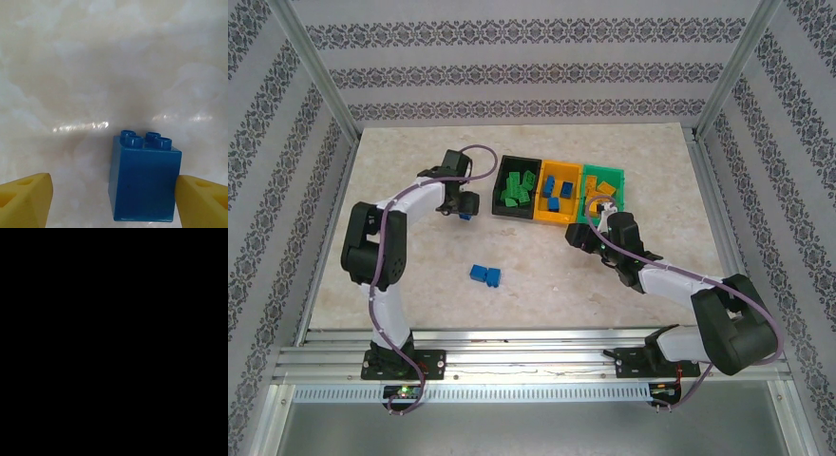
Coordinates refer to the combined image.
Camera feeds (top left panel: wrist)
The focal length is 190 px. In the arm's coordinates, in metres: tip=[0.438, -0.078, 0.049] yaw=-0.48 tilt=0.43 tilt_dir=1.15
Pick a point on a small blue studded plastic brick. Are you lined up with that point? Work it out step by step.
Small blue studded plastic brick: pixel (144, 179)
Going straight down, the gripper lands at: (114, 180)
Error right in the picture ~ 0.017 m
Error up in the picture ~ 0.000 m
Picture right, in the arm's axes = (cos(yaw), sin(yaw)) = (cos(-0.48), sin(-0.48)) = (0.887, -0.462)
Picture up, in the arm's axes = (-sin(yaw), cos(yaw)) = (0.462, 0.887)
Move = error right * picture right + error up * picture up = 0.017 * (0.887, -0.462) + 0.000 * (0.462, 0.887) = (0.015, -0.008) m
Goal = tip + move = (0.438, -0.078) + (0.015, -0.008) = (0.453, -0.086) m
Distance to move = sqrt(0.015**2 + (-0.008)**2) = 0.017 m
Lined up (within 0.02 m)? 0.017 < 0.02, so yes
